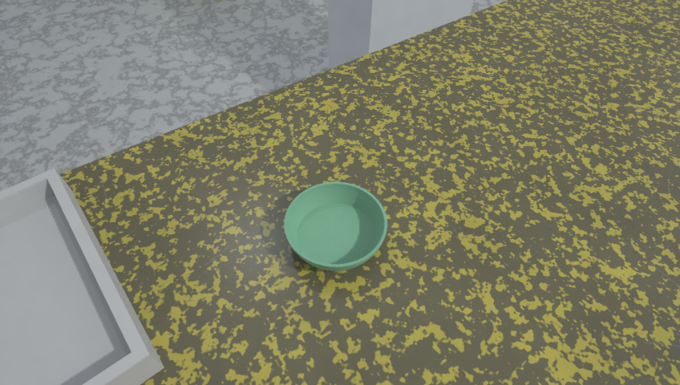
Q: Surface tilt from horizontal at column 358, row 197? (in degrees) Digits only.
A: 70
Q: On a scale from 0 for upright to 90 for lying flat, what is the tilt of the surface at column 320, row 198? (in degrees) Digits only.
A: 23
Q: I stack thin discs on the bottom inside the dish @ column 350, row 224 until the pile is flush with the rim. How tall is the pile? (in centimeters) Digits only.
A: 1.5
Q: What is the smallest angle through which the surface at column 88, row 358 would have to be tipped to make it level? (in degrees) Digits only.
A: 0
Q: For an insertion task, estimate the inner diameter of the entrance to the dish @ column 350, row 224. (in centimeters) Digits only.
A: 6.0
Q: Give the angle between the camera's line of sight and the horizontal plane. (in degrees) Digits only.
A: 51
